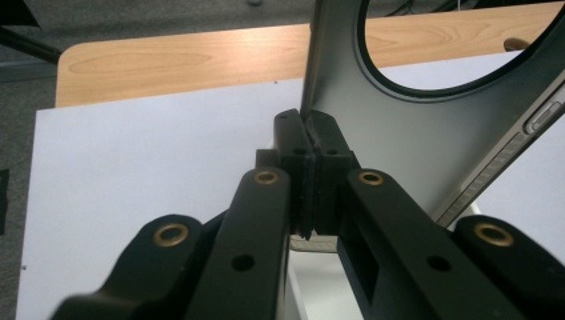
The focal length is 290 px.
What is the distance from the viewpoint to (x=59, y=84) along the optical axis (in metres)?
0.274

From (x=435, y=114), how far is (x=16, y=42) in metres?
1.212

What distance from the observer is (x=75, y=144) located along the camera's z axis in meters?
0.226

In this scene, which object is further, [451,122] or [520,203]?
[520,203]

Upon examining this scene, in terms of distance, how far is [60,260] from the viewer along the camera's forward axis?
0.188 m

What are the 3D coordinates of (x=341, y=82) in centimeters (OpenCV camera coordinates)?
(2.4, -3.1, 11.6)

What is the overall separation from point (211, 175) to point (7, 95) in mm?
1201

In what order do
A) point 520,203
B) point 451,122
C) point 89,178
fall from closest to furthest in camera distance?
point 451,122
point 89,178
point 520,203

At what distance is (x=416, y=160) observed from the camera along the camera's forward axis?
15.0 centimetres

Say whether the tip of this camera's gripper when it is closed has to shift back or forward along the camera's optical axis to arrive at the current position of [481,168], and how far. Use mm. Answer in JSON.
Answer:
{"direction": "forward", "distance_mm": 38}

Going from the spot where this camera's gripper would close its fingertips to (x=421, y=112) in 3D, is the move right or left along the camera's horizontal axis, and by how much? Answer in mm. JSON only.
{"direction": "right", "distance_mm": 56}

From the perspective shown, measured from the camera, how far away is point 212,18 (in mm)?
1219

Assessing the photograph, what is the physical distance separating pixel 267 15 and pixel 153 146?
3.994ft

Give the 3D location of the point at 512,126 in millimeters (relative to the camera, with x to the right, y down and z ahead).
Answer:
(99, -15, 124)

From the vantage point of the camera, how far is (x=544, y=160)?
276 millimetres

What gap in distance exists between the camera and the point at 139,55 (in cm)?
30.2

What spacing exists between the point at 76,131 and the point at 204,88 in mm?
117

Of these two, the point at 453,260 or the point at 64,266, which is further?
the point at 64,266

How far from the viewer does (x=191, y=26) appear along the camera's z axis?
3.886 ft

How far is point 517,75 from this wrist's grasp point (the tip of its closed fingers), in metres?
0.088

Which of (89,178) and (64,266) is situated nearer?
(64,266)

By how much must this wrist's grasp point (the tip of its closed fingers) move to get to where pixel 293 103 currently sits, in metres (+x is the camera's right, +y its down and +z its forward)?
(0.006, -0.048, 0.162)

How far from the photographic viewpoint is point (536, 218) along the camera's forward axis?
0.810 feet

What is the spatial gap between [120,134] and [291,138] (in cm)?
19.3

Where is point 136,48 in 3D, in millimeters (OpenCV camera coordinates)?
(-155, -119, 305)

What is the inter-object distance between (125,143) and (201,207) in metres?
0.084

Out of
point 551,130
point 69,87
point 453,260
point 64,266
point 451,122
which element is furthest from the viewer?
point 551,130
